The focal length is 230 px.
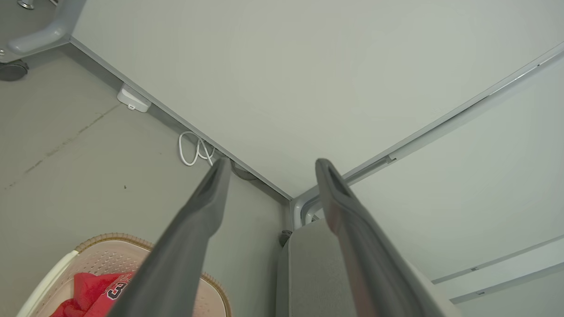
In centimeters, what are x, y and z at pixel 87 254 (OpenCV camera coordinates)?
(-29.6, 14.7, 33.7)

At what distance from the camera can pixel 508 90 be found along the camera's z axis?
2.160ft

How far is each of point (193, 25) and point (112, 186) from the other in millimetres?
447

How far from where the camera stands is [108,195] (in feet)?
1.69

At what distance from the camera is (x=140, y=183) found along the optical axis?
1.936 feet

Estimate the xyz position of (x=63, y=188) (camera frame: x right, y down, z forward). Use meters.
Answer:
(-0.456, 0.064, 0.457)

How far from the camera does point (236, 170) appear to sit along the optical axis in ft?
3.00

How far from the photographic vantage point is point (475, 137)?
763 millimetres

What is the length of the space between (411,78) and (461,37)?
0.15 meters

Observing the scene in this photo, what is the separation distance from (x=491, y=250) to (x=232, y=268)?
1422 mm

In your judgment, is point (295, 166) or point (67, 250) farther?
point (295, 166)

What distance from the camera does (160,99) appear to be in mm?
692

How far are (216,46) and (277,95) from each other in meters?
0.21

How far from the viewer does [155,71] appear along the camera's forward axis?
63.7 centimetres

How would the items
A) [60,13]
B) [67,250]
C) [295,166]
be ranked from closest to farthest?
[67,250]
[60,13]
[295,166]

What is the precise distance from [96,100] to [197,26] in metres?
0.36

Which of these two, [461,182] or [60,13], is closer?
[60,13]

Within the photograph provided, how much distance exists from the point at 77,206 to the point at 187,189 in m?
0.27

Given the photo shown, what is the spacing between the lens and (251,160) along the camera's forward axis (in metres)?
0.85

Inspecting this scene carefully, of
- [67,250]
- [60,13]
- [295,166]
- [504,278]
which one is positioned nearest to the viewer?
[67,250]

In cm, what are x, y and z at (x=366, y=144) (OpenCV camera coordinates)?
(29.8, -4.9, 79.6)

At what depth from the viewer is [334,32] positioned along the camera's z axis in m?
0.57

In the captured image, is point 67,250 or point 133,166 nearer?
point 67,250
